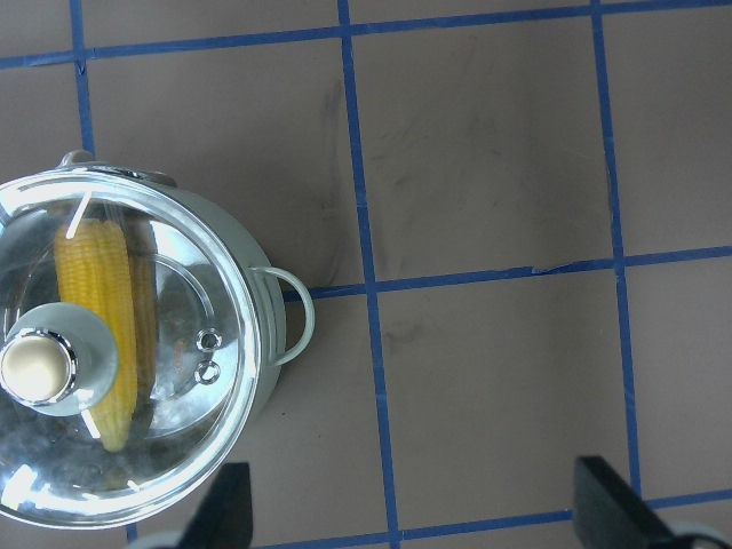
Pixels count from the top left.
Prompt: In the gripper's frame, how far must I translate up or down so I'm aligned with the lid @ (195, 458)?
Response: The gripper should go 3.6 in down.

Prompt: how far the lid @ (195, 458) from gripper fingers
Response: It measures 10.5 in.

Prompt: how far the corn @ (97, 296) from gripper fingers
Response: It measures 12.8 in.

